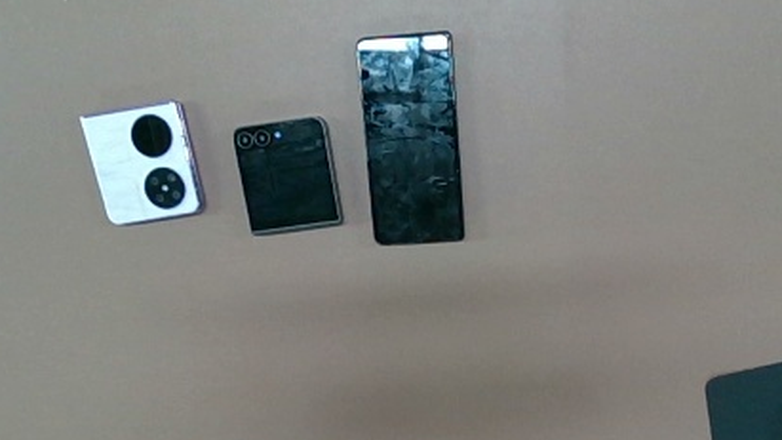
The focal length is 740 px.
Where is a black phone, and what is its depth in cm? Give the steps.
Pixel: (406, 71)
Edge pixels: (403, 36), (419, 243)
Span in the image = sqrt((419 - 403)**2 + (243 - 36)**2) = 208 px
True span ~ 15.6 cm
Distance from the camera = focal length * true span / span in the image = 740 * 15.6 / 208 = 55.5 cm
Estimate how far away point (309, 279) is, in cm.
60.5
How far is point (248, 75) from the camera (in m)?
0.562
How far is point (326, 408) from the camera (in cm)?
63.4
